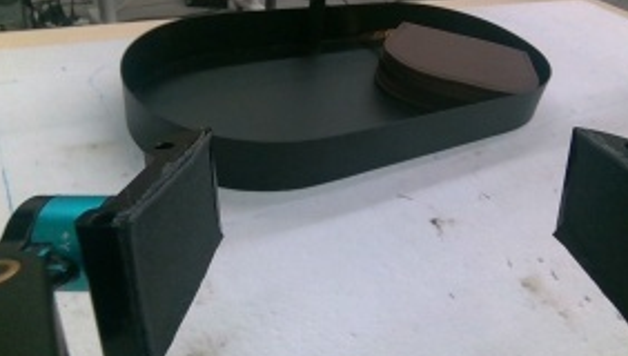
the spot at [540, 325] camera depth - 0.194 meters
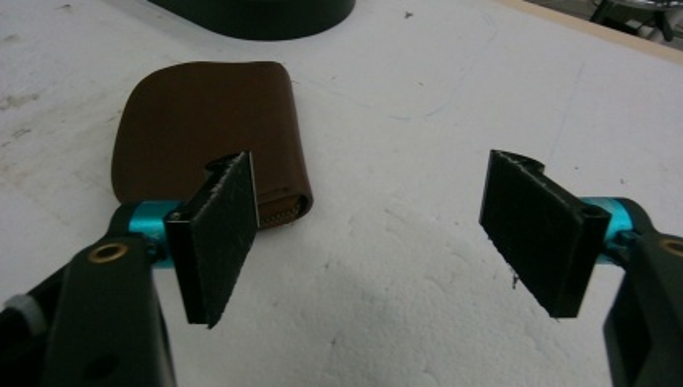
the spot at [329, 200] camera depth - 0.181 meters
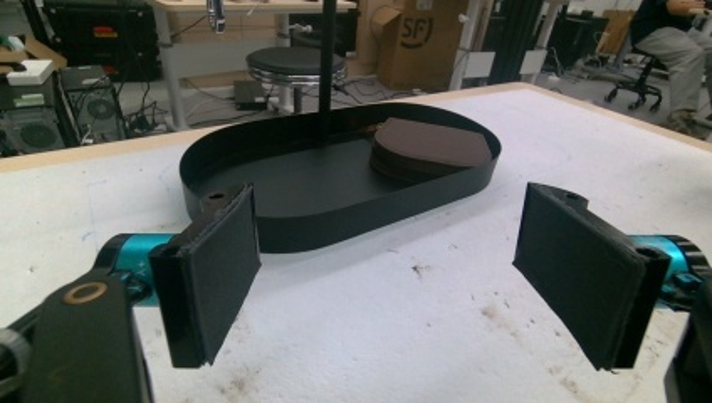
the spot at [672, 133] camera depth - 0.514 meters
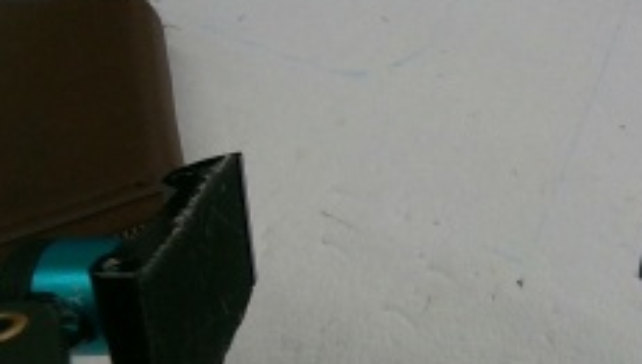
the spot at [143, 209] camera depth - 0.169 meters
